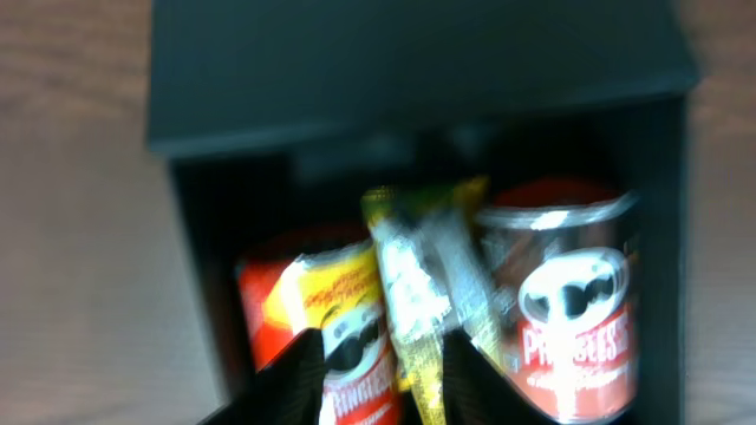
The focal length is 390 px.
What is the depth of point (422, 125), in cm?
13.6
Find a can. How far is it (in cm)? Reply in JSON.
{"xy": [560, 235], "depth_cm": 15.8}
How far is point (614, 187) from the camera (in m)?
0.177
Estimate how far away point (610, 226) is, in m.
0.160
